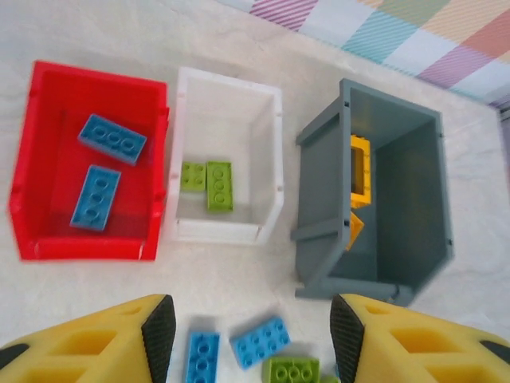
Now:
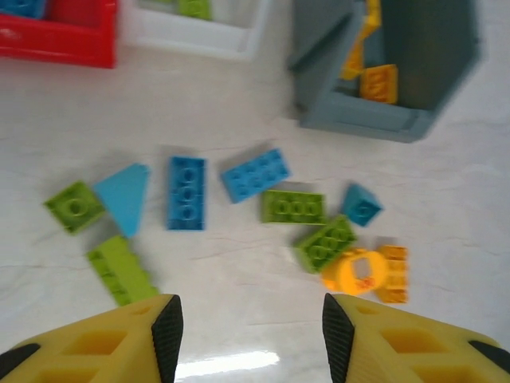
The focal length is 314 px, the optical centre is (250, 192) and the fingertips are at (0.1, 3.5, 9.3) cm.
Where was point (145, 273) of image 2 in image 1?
out of view
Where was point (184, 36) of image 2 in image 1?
[211, 233]
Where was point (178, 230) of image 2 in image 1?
out of view
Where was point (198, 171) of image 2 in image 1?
[213, 342]
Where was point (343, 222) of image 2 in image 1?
out of view
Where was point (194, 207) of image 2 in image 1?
[206, 377]
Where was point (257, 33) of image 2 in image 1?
[269, 228]
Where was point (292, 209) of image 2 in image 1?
[290, 374]
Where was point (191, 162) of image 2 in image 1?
[207, 336]
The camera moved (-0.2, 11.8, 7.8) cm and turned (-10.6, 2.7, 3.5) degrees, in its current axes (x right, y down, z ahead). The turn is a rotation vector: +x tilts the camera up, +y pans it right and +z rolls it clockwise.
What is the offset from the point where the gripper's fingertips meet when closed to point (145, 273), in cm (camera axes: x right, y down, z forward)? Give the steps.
In image 1: out of view, so can't triangulate
Estimated depth ~ 24.1 cm
Right of the camera = (x - centre x) * depth / focal length = (145 - 250) * 24.1 / 314 = -8.1 cm
Down from the camera = (y - centre y) * depth / focal length = (273 - 192) * 24.1 / 314 = 6.2 cm
From the fingertips = (right, down, depth) - fingertips = (-8.1, 6.2, 24.1) - (0.1, 3.5, 9.3) = (-8.2, 2.7, 14.8) cm
Between the fingers? no
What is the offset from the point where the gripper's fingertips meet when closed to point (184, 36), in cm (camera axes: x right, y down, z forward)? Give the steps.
In image 1: (211, 233)
Lens distortion: small
With the camera's turn undone = (211, 233) rotated by (10.6, -2.7, -3.5) degrees = (197, 178)
Parallax in y = 178 - 36 = 142 px
Pixels from centre = 178 - 192 = -14 px
Depth = (focal length * move down - pixels from centre * move ahead) / parallax = (314 * 11.8 - (-14) * 7.8) / 142 = (3705.2 - (-109.2)) / 142 = 3814.4 / 142 = 26.9 cm
Right of the camera = (x - centre x) * depth / focal length = (184 - 250) * 26.9 / 314 = -5.7 cm
Down from the camera = (y - centre y) * depth / focal length = (36 - 192) * 26.9 / 314 = -13.4 cm
From the fingertips = (right, down, depth) - fingertips = (-5.7, -13.4, 26.9) - (0.1, 3.5, 9.3) = (-5.8, -16.9, 17.6) cm
Between the fingers? no
